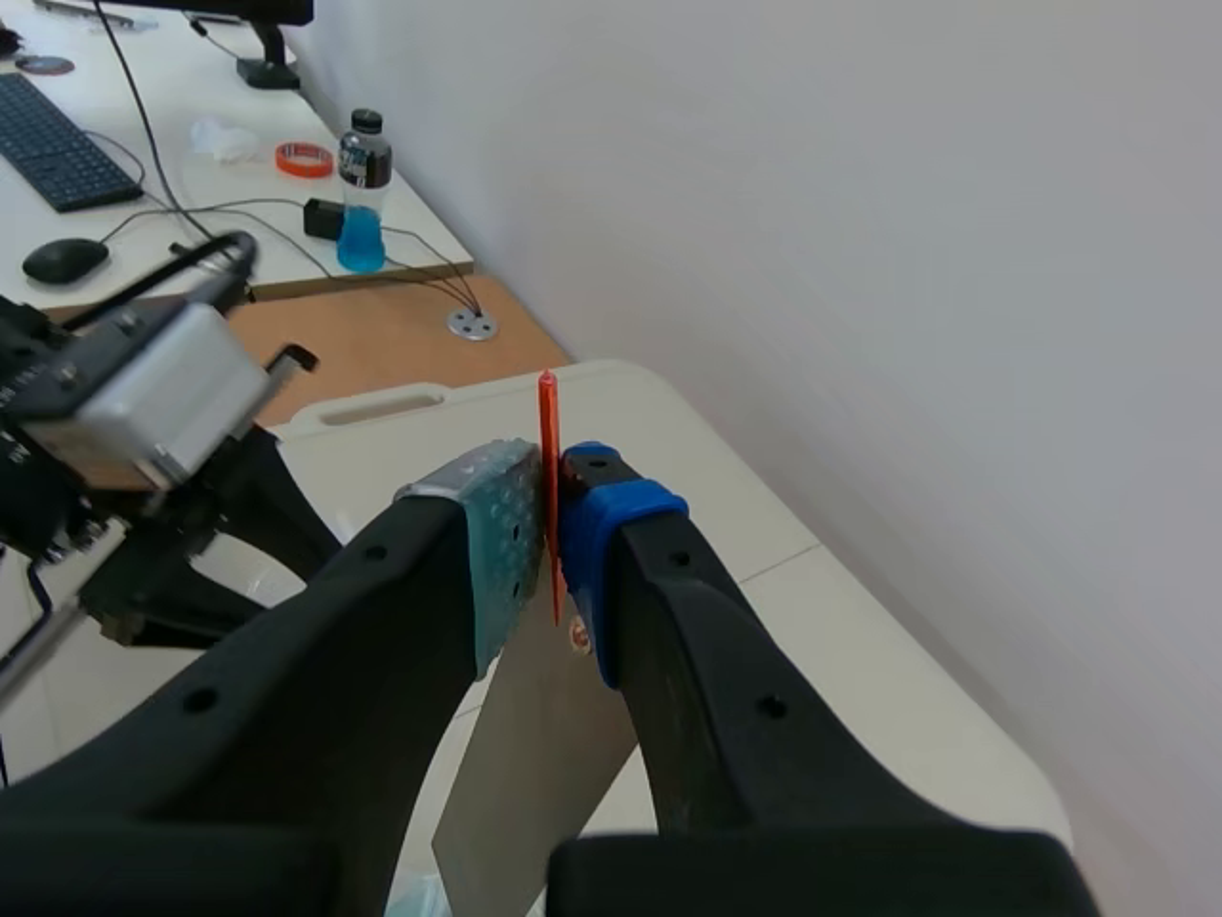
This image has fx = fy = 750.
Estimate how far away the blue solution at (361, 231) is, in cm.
106.2
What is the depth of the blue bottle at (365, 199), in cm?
104.4
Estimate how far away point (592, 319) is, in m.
1.028
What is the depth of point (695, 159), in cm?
81.0
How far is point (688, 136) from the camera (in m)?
0.809
